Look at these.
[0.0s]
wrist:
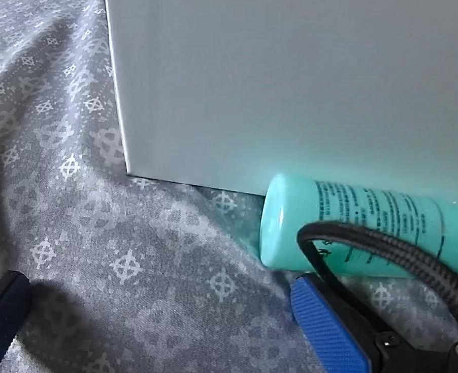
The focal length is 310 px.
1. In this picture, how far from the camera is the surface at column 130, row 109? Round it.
About 10 cm.
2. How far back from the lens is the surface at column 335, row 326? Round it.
About 8 cm.
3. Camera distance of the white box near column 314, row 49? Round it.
About 8 cm.
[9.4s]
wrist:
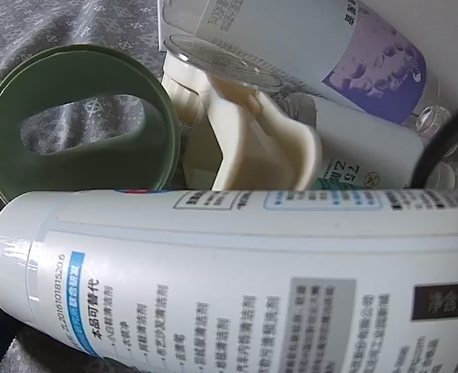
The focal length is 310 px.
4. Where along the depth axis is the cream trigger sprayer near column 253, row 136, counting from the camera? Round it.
About 9 cm.
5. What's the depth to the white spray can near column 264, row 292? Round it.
About 5 cm.
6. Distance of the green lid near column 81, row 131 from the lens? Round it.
About 14 cm.
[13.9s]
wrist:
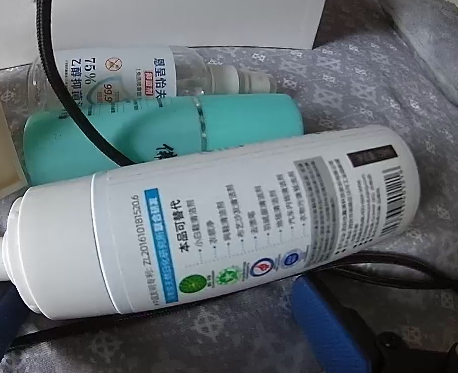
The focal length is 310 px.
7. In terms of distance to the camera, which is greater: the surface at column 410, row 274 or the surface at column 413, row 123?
The surface at column 413, row 123.
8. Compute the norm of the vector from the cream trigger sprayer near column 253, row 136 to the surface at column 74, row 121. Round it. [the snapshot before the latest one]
About 10 cm.
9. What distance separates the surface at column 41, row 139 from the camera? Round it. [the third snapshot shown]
About 10 cm.
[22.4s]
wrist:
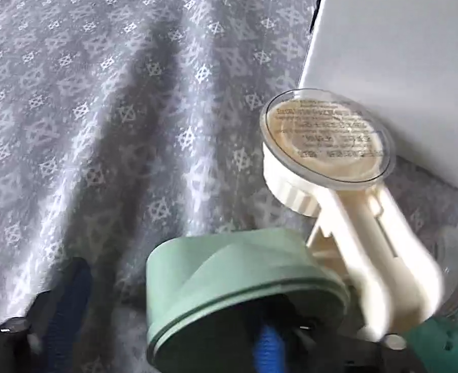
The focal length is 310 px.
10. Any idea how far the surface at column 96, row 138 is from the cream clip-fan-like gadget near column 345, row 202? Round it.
About 11 cm.
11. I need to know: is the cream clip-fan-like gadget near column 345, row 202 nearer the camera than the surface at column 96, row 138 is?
Yes.
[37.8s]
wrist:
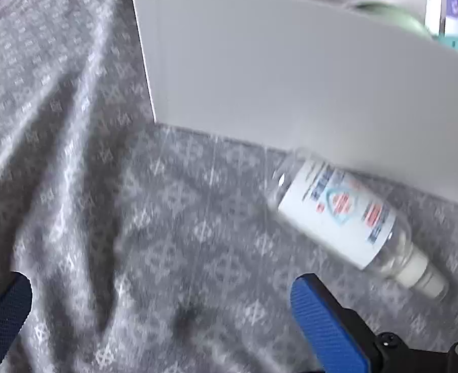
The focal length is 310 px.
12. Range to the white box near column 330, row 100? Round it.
About 16 cm.
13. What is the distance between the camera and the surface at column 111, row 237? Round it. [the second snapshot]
About 6 cm.
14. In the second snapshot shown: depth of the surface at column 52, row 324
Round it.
About 6 cm.
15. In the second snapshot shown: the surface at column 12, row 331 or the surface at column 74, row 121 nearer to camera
The surface at column 12, row 331.
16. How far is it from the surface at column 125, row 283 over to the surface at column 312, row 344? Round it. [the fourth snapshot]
About 8 cm.
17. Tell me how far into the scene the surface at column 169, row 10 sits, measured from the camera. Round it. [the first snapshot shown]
About 8 cm.
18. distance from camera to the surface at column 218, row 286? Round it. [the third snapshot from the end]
About 8 cm.
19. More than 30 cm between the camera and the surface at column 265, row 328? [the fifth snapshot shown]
No.
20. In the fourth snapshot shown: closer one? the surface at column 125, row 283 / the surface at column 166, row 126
The surface at column 125, row 283.
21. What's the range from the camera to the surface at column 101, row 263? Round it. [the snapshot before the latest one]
About 12 cm.
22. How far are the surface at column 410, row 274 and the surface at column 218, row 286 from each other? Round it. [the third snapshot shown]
About 10 cm.
